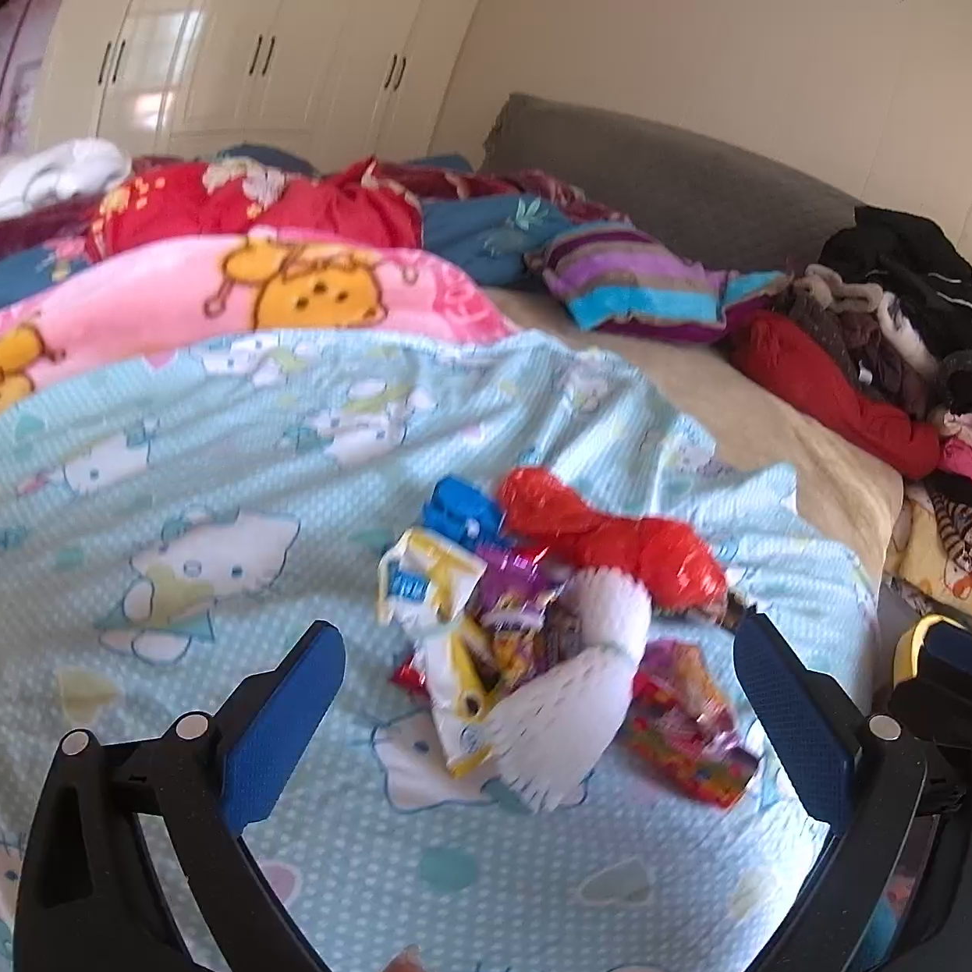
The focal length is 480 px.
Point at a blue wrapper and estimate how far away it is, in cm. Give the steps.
Pixel: (460, 508)
Endpoints: (430, 496), (500, 533)
Apparent size = √((500 - 430)² + (533 - 496)²) = 79 px
Physical size ≈ 4.8 cm
Distance = focal length · physical size / apparent size = 480 · 4.8 / 79 = 29.2 cm
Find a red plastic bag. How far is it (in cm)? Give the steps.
Pixel: (612, 539)
Endpoints: (496, 492), (729, 588)
Apparent size = √((729 - 496)² + (588 - 492)²) = 252 px
Physical size ≈ 15.9 cm
Distance = focal length · physical size / apparent size = 480 · 15.9 / 252 = 30.3 cm
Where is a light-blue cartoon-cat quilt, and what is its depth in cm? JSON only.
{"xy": [144, 500], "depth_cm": 22.6}
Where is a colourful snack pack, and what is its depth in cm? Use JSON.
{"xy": [690, 734], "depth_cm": 19.7}
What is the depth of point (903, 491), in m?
0.83
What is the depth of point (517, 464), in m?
0.36
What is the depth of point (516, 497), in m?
0.31
